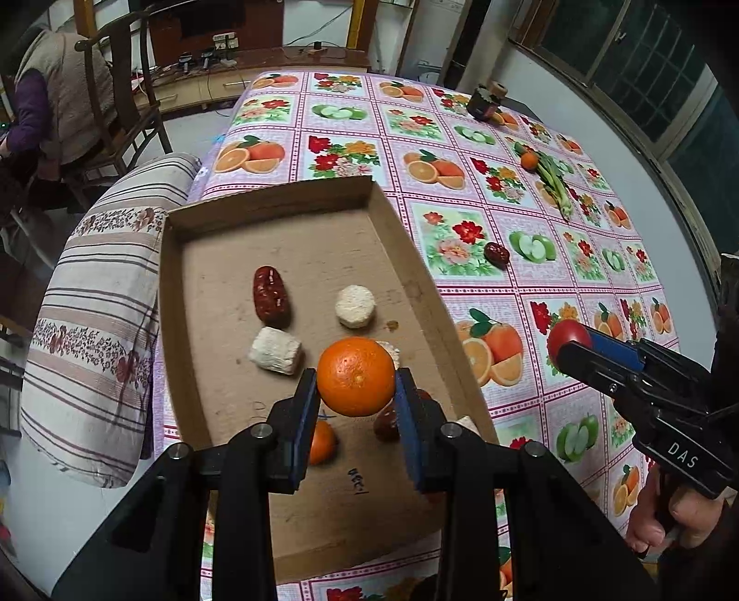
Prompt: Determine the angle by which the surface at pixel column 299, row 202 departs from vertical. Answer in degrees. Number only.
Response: 9

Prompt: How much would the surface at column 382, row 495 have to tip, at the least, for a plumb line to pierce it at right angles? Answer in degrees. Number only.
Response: 3

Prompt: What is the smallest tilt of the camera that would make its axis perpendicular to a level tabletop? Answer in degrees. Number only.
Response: 26

